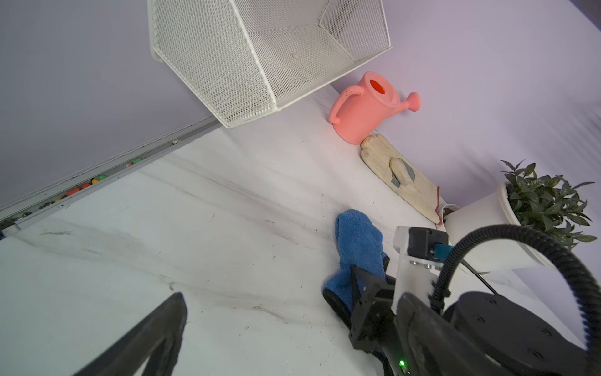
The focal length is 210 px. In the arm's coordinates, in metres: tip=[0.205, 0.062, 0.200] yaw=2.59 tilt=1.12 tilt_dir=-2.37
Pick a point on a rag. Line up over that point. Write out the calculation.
Rag: pixel (357, 240)
Where the gripper would land: (219, 323)
Error right in the picture ≈ 0.183 m
Error up in the picture ≈ 0.104 m
Picture right, in the arm's axes = (cos(yaw), sin(yaw)) = (cos(2.59), sin(2.59)) = (-0.852, 0.524)
Picture up, in the arm's axes = (-sin(yaw), cos(yaw)) = (-0.524, -0.852)
Move = error right × picture right + error up × picture up = 0.183 × (-0.852, 0.524) + 0.104 × (-0.524, -0.852) = (-0.210, 0.007) m
Goal = tip + move = (0.205, 0.062) + (-0.210, 0.007) = (-0.005, 0.069) m
Length of the move = √((-0.210)² + 0.007²) = 0.210 m
Lined up to begin with (within 0.02 m)? 0.210 ≥ 0.02, so no
